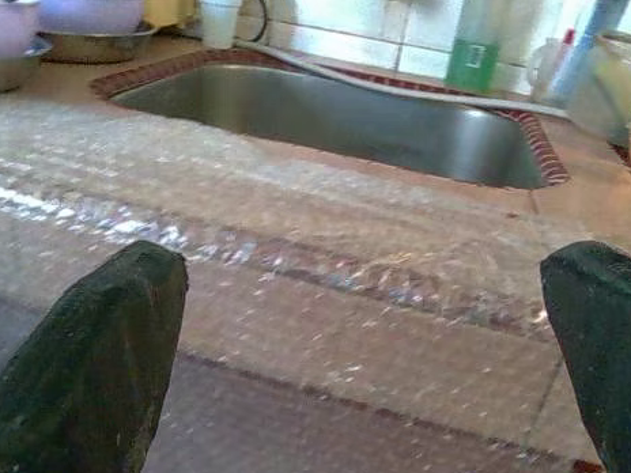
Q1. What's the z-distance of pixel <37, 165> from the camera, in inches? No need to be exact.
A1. 12

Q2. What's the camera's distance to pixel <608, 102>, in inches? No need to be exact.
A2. 22

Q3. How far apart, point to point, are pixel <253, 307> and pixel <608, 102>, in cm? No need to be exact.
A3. 48

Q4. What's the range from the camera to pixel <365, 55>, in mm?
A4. 770

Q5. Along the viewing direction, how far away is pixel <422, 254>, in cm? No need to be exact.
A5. 27

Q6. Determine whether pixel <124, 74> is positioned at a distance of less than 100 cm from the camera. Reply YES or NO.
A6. YES

